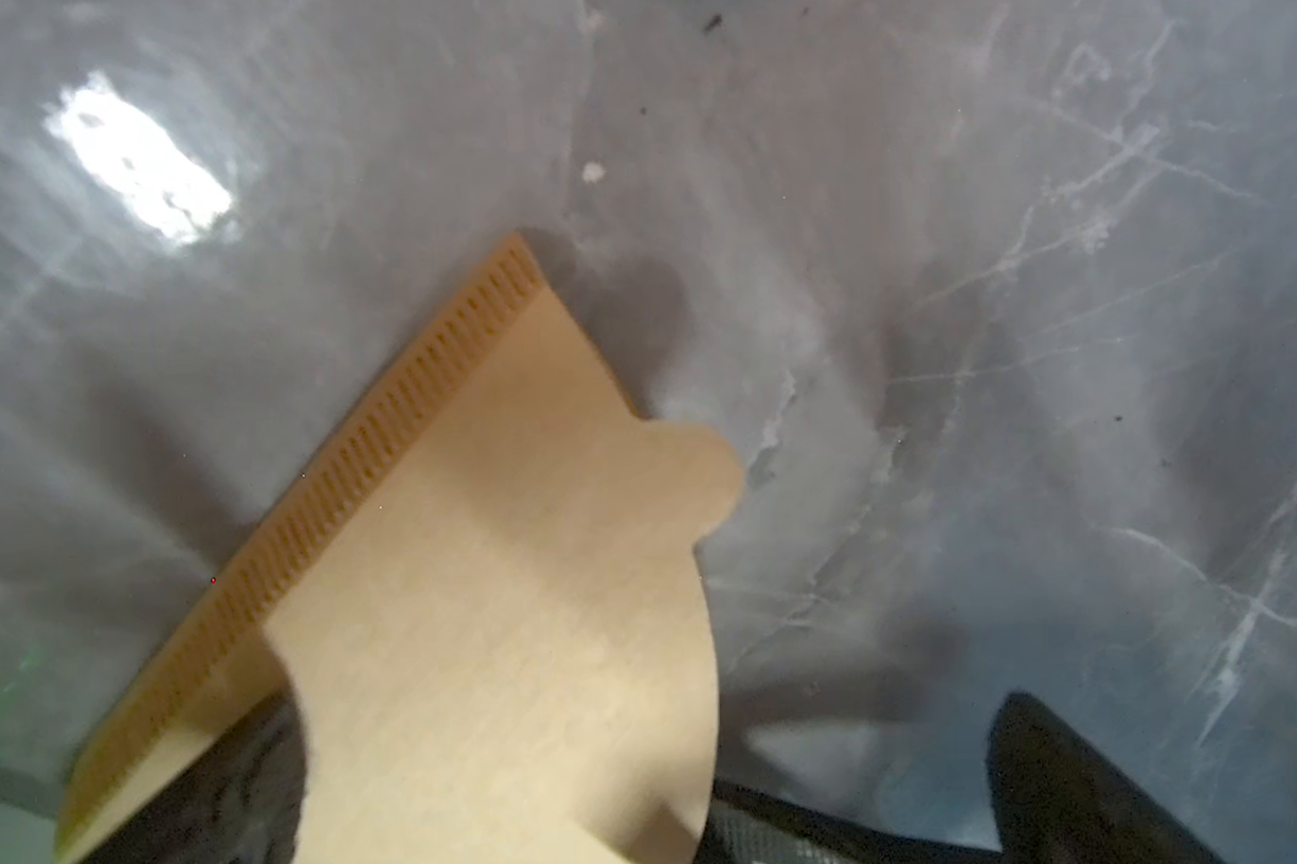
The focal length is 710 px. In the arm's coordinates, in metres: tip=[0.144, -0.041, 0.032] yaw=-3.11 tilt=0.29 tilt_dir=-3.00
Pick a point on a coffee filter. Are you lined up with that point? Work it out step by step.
Coffee filter: pixel (497, 589)
Spot straight below the gripper: (619, 665)
Offset right in the picture ≈ -0.016 m
Offset up in the picture ≈ 0.018 m
Picture right, in the arm's axes = (cos(yaw), sin(yaw)) = (cos(-3.11), sin(-3.11)) = (-1.000, -0.032)
Picture up, in the arm's axes = (-sin(yaw), cos(yaw)) = (0.032, -1.000)
Move = offset right × picture right + offset up × picture up = -0.016 × (-1.000, -0.032) + 0.018 × (0.032, -1.000) = (0.017, -0.017) m
Target = tip + move = (0.144, -0.041) + (0.017, -0.017) = (0.161, -0.058) m
Distance to move = √(0.017² + (-0.017)²) = 0.024 m
Lined up (within 0.02 m)? 0.024 ≥ 0.02, so no
